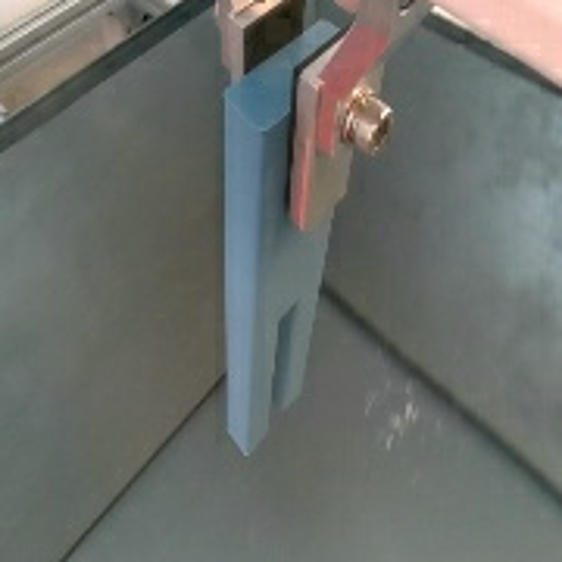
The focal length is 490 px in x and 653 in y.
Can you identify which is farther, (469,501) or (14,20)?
(14,20)

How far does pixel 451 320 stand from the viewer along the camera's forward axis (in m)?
0.421

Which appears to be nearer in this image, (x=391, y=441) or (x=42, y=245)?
(x=42, y=245)

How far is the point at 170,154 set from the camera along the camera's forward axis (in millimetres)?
402

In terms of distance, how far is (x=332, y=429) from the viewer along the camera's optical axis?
416 millimetres

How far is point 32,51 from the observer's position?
0.739 metres

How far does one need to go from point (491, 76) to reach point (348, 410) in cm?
24.2

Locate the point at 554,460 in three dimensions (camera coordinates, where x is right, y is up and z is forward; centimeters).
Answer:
(21.0, -10.4, 38.6)

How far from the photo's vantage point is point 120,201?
1.242 feet

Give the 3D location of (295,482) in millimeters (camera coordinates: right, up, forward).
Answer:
(11, -121, 394)

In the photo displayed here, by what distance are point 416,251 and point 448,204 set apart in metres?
0.039

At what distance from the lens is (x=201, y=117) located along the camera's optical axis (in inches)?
16.45

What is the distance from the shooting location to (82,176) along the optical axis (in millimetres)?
362

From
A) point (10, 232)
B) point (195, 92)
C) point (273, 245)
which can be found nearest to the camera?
point (273, 245)

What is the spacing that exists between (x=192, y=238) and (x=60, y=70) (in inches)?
20.98

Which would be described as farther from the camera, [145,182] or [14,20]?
[14,20]

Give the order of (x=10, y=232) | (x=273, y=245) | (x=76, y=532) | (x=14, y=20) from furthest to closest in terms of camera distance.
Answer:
1. (x=14, y=20)
2. (x=76, y=532)
3. (x=10, y=232)
4. (x=273, y=245)

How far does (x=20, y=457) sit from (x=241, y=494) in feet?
0.544

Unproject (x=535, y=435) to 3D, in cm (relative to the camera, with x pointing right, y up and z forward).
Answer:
(19.9, -9.1, 39.2)

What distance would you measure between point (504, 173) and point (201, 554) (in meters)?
0.330

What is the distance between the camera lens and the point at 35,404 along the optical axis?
1.130ft

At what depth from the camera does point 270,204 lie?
0.472 ft

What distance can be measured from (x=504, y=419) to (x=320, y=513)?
0.159 m
